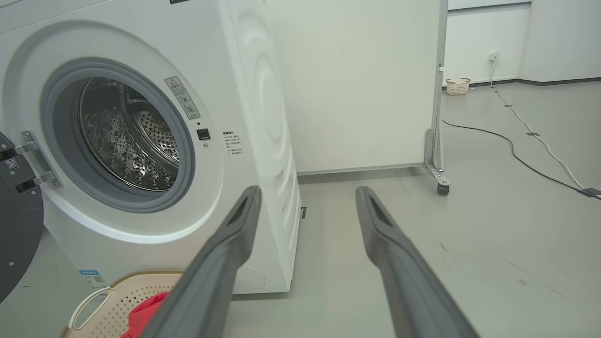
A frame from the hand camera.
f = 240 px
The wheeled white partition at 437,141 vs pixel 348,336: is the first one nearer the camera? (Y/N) N
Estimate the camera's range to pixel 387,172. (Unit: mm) 1242 mm
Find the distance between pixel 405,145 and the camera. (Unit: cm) 107.7 cm
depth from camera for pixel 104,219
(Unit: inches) 22.4 in
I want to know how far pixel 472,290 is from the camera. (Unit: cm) 58.2 cm
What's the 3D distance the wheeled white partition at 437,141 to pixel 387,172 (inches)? 10.7 in
